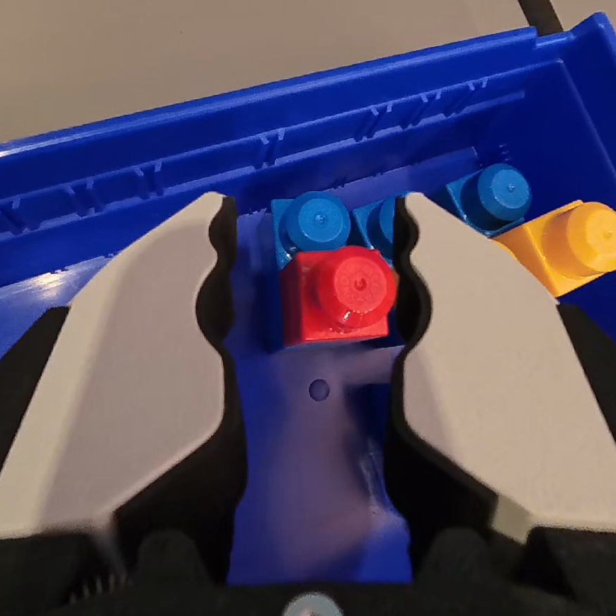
1. Need the farther of the red one-stud block at (337, 292) and point (357, 165) from the camera.
point (357, 165)
2. Let me know the depth of the yellow one-stud block at (568, 245). (in cm) Roughly is fine.
21 cm
3. Say the depth of point (224, 494). (in cm) Roughly is fine.
8 cm
4. What's the spatial distance between the yellow one-stud block at (568, 245) and the red one-stud block at (337, 292)? (in cm) Roughly is fine.
9 cm
5. How much distance separates the camera from point (568, 326)? (in cm) Roughly is fine.
9 cm
